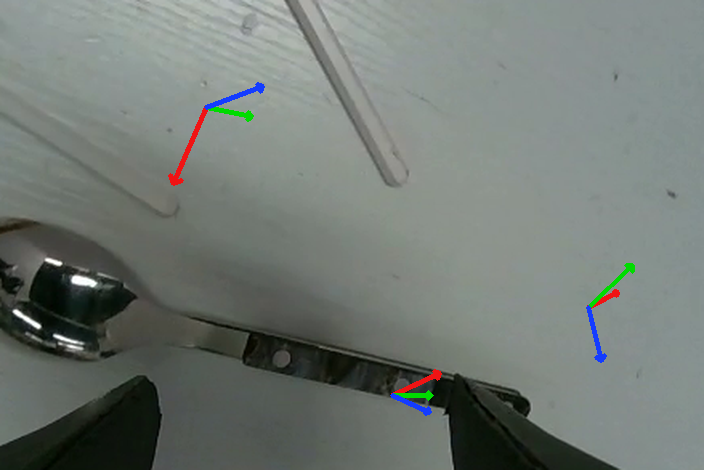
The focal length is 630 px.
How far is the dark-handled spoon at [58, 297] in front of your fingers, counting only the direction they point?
~5.0 cm

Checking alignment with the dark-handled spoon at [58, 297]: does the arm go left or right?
left

